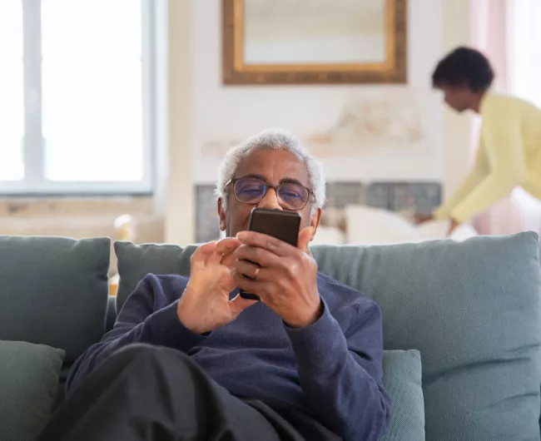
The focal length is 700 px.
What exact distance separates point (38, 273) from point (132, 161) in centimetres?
260

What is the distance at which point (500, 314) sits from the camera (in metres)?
1.53

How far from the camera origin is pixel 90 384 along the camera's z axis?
3.21 ft

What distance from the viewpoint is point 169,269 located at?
1.63 m

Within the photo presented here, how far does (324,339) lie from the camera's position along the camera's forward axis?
106 centimetres

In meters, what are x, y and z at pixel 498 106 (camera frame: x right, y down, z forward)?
(1.00, -0.50, 3.08)

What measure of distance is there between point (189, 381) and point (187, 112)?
9.24 ft

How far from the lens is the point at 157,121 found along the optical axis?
13.1 feet

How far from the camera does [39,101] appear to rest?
13.6 ft

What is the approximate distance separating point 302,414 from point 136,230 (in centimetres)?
282

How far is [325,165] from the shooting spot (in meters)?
3.63

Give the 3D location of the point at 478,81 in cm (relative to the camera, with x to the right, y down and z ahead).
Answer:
(96, -64, 324)

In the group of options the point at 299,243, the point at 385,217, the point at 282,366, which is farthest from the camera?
the point at 385,217

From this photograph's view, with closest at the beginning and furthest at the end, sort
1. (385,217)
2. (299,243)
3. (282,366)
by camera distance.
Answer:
(299,243) < (282,366) < (385,217)

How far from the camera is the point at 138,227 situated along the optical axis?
387 centimetres

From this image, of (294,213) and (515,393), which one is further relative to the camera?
(515,393)

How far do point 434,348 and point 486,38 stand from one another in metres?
2.54

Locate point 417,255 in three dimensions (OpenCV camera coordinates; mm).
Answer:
(339, 80, 1618)

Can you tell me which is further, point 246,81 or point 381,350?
point 246,81

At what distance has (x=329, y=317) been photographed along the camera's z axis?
41.9 inches

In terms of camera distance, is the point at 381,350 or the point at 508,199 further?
the point at 508,199

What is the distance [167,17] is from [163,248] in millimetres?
2267

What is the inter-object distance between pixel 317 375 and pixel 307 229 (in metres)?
0.22
